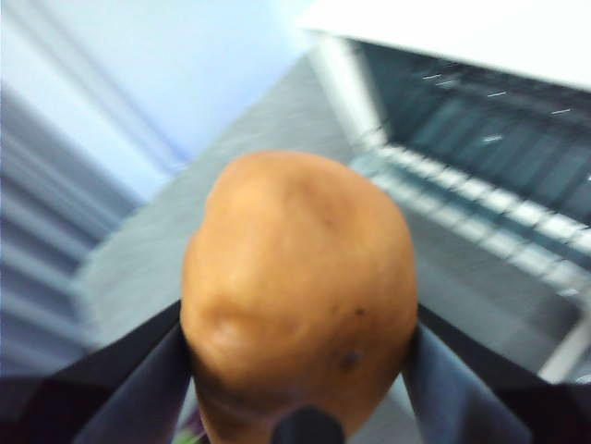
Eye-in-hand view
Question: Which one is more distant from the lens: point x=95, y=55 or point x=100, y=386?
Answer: point x=95, y=55

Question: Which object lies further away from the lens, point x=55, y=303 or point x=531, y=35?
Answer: point x=55, y=303

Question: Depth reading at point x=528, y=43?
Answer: ~20.8 cm

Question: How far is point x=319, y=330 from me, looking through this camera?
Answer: ~8.4 cm

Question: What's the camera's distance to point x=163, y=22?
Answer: ~111.8 cm

